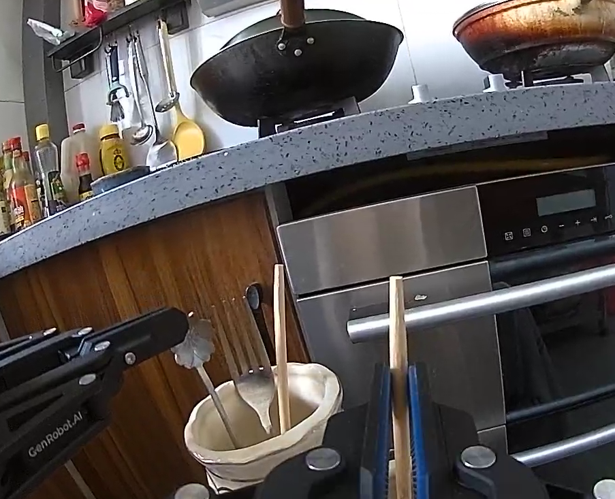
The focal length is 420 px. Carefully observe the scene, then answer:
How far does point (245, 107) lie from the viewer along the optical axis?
2.009 ft

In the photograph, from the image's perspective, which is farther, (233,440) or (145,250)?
(145,250)

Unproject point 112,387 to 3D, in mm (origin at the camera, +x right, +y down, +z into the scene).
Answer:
(-78, 51, 145)

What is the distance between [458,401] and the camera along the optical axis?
1.398 feet

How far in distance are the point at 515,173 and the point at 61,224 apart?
1.658ft

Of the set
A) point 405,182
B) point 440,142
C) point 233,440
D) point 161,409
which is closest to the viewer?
point 233,440

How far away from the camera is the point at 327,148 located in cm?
36.3

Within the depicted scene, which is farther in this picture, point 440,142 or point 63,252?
point 63,252

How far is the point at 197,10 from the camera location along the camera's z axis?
914 millimetres

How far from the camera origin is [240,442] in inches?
8.12

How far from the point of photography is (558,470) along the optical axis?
0.43 m

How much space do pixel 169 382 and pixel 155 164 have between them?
65.5cm

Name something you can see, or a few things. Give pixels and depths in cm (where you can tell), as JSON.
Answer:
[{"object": "steel oven", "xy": [571, 307]}, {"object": "fork", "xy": [255, 385], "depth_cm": 22.4}, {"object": "metal utensil", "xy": [195, 348], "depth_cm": 20.6}, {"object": "grey counter", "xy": [469, 116], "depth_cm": 33.6}]

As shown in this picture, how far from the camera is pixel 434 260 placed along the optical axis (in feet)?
1.30

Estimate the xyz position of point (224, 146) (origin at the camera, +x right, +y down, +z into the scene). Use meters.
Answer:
(-0.204, -0.245, 0.972)

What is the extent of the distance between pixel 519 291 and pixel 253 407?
26.6 cm

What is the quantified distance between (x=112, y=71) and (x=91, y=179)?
0.28 meters

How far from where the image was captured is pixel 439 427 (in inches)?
3.30
